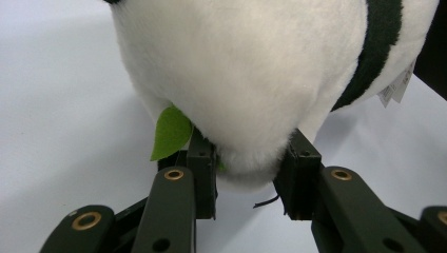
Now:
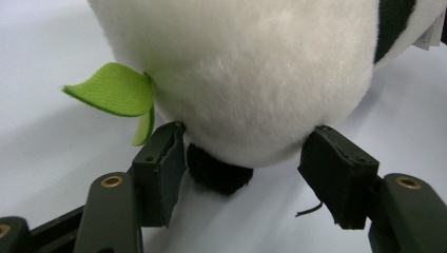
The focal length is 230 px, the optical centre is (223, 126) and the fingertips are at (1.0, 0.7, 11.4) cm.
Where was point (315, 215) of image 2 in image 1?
[270, 207]
